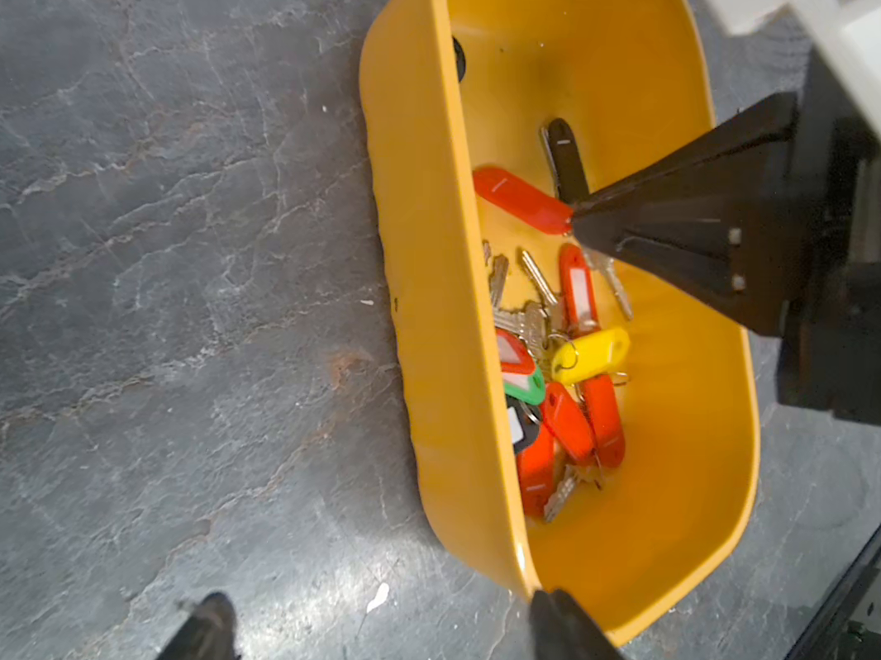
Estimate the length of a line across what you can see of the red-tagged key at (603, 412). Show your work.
Real size ≈ 4.5 cm
Edges: (594, 378), (618, 466)
Size in pixels = sqrt((618 - 594)^2 + (466 - 378)^2) = 91 px
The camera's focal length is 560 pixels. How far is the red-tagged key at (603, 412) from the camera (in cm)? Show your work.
Depth = focal length * real size / size in pixels = 560 * 4.5 / 91 = 27.7 cm
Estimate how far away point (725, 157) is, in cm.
18.2
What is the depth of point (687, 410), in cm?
27.0
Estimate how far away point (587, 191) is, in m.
0.291
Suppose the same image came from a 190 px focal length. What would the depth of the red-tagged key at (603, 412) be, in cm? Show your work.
Depth = focal length * real size / size in pixels = 190 * 4.5 / 91 = 9.4 cm
